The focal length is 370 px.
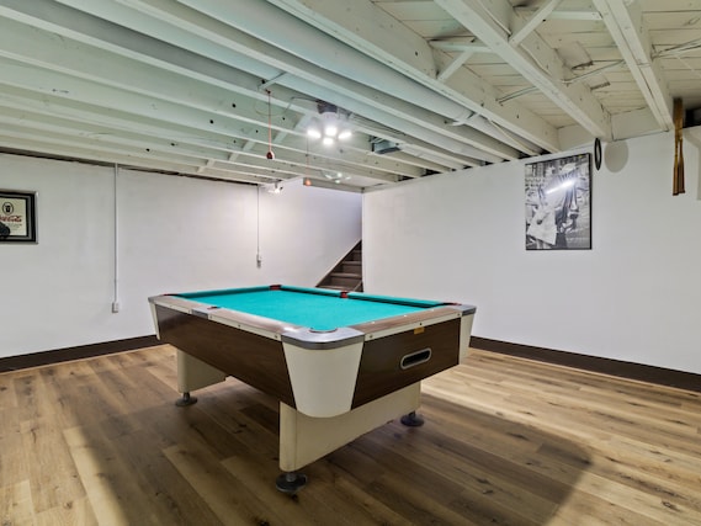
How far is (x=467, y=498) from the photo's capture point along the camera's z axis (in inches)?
68.6

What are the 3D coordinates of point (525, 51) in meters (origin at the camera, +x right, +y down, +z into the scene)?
(0.90, -1.09, 1.88)

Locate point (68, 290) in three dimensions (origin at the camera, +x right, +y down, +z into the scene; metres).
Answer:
(-3.08, 0.30, 4.04)

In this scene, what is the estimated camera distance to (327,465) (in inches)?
80.6

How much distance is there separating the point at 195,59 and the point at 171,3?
22.2 inches

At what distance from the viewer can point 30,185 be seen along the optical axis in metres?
3.79

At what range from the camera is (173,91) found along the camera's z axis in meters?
2.36

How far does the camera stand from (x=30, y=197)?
12.4 ft

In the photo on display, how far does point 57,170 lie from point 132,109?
215 cm

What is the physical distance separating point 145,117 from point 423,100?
2185 mm

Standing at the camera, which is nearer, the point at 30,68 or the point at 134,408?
the point at 30,68

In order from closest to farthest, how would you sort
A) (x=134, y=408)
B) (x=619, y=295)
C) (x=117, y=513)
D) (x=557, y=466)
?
(x=117, y=513) → (x=557, y=466) → (x=134, y=408) → (x=619, y=295)

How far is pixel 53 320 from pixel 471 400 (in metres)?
4.29

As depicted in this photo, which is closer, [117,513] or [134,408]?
[117,513]

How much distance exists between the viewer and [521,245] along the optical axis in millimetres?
3956

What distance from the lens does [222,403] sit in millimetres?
2882

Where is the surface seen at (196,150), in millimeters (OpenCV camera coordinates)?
(-1577, -1150, 3774)

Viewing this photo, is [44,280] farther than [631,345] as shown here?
Yes

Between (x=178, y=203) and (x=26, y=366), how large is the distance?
2340 millimetres

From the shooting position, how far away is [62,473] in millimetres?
1966

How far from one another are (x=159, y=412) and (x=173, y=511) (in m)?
1.21

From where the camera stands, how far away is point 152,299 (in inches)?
113

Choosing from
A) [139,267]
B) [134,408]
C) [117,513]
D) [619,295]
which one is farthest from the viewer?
[139,267]
